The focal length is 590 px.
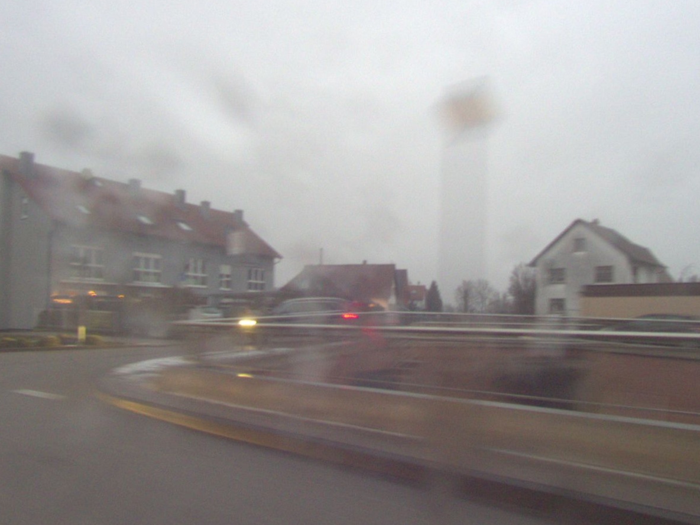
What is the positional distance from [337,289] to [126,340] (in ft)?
144

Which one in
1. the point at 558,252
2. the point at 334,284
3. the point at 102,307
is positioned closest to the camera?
the point at 102,307

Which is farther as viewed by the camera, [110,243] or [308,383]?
[110,243]

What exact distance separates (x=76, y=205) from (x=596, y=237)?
4194 cm

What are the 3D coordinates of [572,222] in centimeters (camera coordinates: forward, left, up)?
(5413, -2021, 346)

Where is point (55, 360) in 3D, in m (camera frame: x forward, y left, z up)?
(15.43, 7.78, -2.54)

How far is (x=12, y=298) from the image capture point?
3683cm

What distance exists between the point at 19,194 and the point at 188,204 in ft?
59.5

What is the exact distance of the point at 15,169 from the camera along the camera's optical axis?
3767 cm

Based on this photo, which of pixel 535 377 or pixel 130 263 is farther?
pixel 130 263

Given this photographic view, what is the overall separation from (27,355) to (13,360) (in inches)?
90.0

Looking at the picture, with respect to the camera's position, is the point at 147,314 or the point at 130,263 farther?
the point at 130,263

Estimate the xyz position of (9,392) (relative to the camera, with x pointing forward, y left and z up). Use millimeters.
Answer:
(9417, 5519, -2054)

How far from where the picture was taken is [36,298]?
35262 millimetres

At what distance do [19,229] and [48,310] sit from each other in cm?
689

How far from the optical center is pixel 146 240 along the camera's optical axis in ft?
133

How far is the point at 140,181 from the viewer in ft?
148

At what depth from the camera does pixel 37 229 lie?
35.8 meters

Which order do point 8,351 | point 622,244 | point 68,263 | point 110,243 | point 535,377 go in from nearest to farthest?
point 535,377 → point 8,351 → point 68,263 → point 110,243 → point 622,244

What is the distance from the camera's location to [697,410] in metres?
14.3

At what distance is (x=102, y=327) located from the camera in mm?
29959

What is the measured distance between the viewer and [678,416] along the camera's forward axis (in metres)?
14.7

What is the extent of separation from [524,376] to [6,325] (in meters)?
39.2
